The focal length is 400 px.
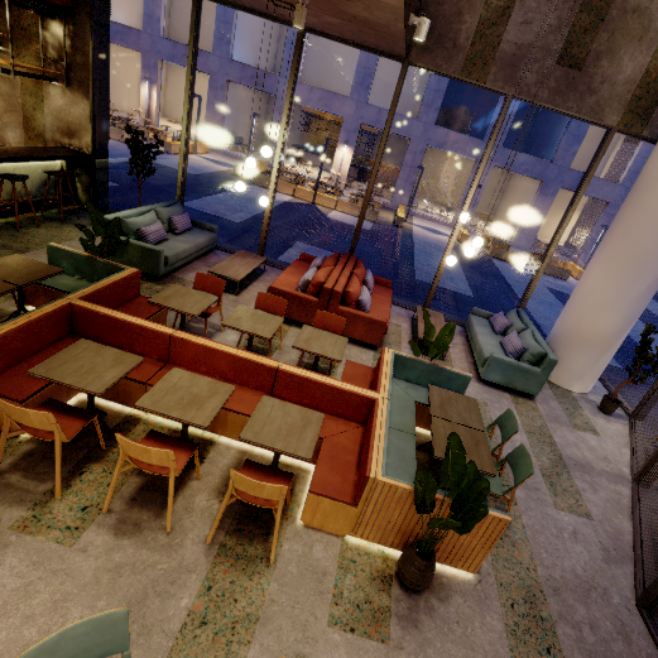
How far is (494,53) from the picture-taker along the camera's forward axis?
23.0ft

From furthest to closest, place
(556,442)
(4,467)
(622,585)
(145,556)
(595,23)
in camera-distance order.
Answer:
(595,23), (556,442), (622,585), (4,467), (145,556)

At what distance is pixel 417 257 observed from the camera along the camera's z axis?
15.6m

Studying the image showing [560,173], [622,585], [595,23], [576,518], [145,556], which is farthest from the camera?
[560,173]

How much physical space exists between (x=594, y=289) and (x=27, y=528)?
27.5 ft

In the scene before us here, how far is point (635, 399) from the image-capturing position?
26.4ft

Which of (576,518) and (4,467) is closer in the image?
(4,467)

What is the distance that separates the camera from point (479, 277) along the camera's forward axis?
15399 millimetres

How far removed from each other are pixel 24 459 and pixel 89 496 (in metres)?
0.72

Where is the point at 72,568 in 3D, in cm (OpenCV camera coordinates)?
(-183, 173, 303)

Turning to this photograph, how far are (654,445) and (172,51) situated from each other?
28.3m

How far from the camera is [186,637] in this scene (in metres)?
2.80

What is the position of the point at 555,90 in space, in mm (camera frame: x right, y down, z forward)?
(4078, -4290, 7043)

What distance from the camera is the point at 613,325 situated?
275 inches

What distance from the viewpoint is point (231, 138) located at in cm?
2660

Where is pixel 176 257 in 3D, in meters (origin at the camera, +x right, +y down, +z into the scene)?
(-2.74, -1.30, 7.52)

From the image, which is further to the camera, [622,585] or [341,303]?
[341,303]

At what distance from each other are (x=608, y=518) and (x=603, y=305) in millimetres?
3832

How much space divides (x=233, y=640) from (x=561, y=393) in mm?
6955

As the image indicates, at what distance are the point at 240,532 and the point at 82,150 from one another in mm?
9121

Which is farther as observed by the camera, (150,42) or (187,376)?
(150,42)

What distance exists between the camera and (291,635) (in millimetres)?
2936

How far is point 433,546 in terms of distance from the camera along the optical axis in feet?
10.7
